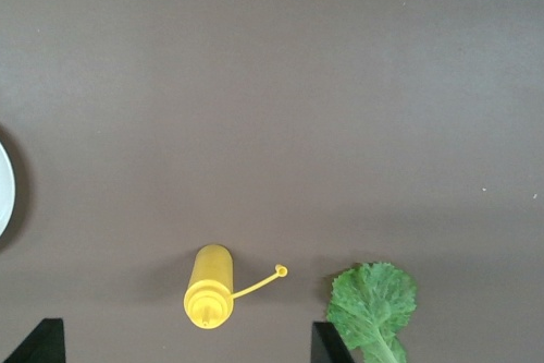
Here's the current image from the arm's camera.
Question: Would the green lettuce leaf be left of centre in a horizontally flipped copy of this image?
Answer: Yes

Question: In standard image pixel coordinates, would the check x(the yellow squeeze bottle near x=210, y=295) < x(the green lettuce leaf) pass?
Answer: Yes

